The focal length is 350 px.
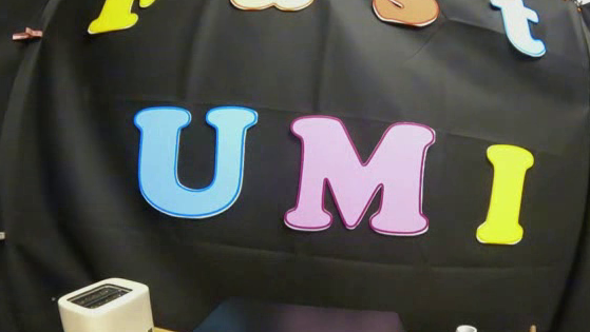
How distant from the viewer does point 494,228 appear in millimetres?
817

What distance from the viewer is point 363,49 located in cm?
87.6

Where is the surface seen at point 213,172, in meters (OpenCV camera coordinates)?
(-0.202, 0.015, 0.843)

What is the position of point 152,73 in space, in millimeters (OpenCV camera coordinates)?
(-395, -302, 875)

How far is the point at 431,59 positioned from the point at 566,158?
555 millimetres

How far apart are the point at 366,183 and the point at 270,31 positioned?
0.540m

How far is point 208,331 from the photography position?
17.07 inches

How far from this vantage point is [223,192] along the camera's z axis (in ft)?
2.741

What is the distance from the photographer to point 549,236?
0.812 meters

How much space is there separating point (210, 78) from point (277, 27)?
24.2cm

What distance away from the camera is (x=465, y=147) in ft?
2.770

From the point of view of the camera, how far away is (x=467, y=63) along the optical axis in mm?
877

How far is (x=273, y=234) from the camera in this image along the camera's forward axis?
2.699 ft

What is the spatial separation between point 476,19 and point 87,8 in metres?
1.272

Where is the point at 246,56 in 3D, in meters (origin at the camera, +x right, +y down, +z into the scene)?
(-0.132, -0.338, 0.879)

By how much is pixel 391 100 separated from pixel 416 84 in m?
0.094

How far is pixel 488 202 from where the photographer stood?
0.826 m

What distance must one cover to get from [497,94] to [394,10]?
415 millimetres
